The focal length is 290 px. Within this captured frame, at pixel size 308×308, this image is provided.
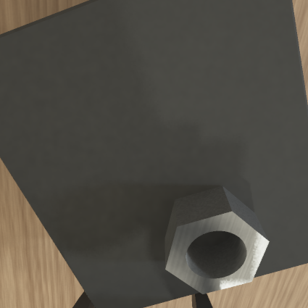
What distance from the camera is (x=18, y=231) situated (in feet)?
0.508

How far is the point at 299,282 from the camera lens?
0.543 feet

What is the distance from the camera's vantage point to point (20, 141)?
8.2 centimetres

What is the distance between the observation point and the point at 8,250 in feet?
0.524

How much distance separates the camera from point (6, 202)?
0.148 metres

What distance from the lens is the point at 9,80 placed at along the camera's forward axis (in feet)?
0.250

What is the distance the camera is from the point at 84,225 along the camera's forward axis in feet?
0.305

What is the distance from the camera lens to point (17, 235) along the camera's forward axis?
15.6cm

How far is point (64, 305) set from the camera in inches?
6.90
